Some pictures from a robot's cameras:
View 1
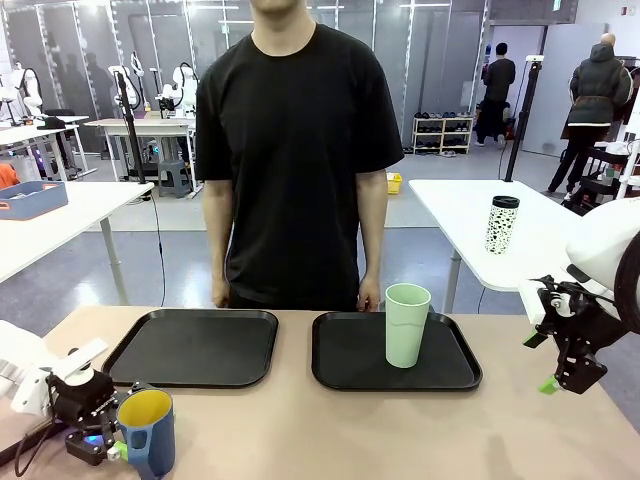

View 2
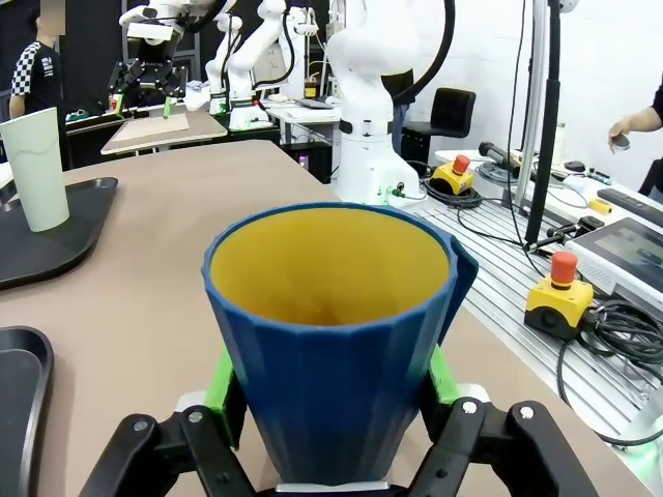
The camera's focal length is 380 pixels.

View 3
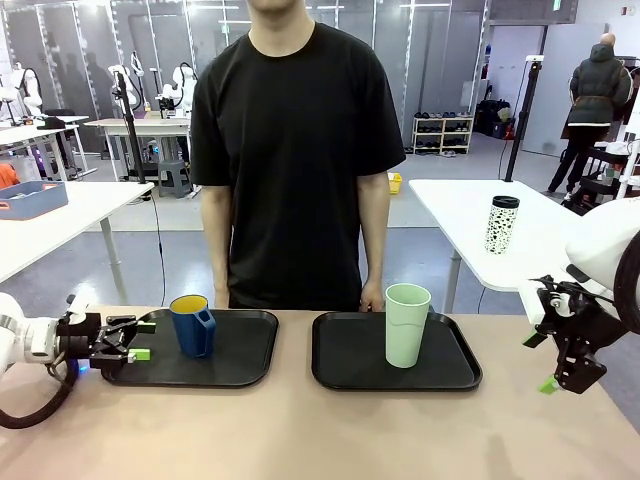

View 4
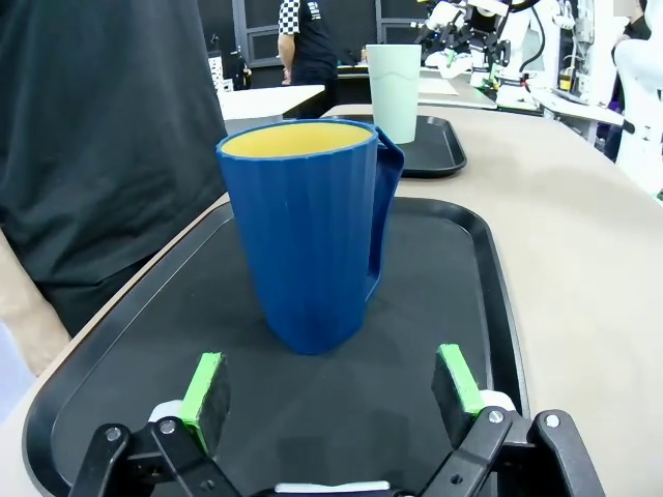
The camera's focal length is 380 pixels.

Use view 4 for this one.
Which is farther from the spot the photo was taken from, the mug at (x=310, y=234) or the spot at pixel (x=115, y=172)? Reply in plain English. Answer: Checking the mug at (x=310, y=234) against the spot at pixel (x=115, y=172), the farther from the camera turns out to be the spot at pixel (x=115, y=172).
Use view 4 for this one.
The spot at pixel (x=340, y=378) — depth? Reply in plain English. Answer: The depth of the spot at pixel (x=340, y=378) is 7.7 inches.
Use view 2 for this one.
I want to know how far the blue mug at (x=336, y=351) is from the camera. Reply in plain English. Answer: The estimated depth of the blue mug at (x=336, y=351) from the camera is 3.1 inches.
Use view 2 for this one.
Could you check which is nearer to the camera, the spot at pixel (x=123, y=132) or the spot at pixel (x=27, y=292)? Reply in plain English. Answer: Of the spot at pixel (x=27, y=292) and the spot at pixel (x=123, y=132), the one nearer the lens is the spot at pixel (x=27, y=292).
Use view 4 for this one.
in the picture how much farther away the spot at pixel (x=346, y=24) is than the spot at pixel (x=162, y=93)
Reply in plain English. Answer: Measured from the camera, the spot at pixel (x=346, y=24) sits behind the spot at pixel (x=162, y=93) by 146.1 inches.
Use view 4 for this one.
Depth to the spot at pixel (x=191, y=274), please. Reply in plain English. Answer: Looking through the camera, the spot at pixel (x=191, y=274) is about 11.3 inches away.
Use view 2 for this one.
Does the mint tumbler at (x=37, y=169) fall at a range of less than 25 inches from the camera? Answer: yes
